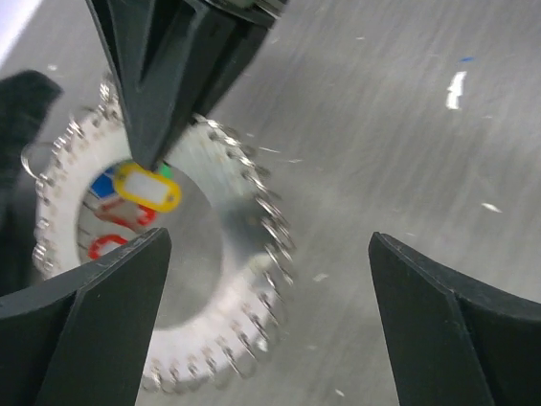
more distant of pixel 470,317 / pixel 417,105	Pixel 417,105
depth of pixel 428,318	9.4 cm
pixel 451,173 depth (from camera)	26.1 cm
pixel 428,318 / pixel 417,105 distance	22.7 cm
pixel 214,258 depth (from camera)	31.2 cm
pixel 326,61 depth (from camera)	32.2 cm
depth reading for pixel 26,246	38.2 cm
